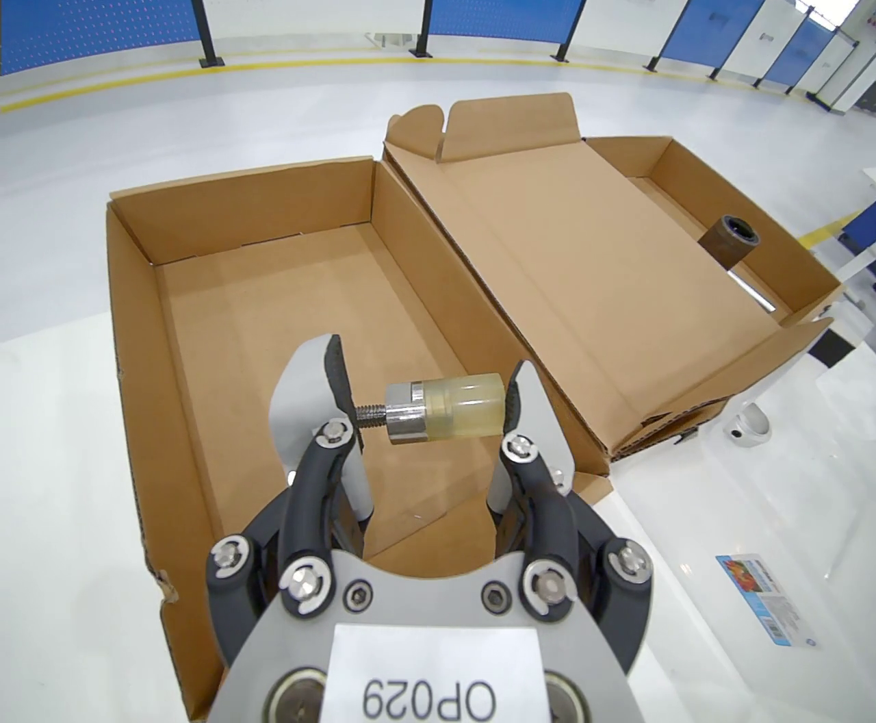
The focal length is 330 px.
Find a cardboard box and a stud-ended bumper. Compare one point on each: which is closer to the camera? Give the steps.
Cardboard box: pixel (130, 384), depth ≈ 16.4 cm
Stud-ended bumper: pixel (449, 411), depth ≈ 13.3 cm
Compare the depths: 13.3 < 16.4
Closer to the camera: stud-ended bumper
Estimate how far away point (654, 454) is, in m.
0.267
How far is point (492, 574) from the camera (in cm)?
6.0
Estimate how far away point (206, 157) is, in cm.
135.8
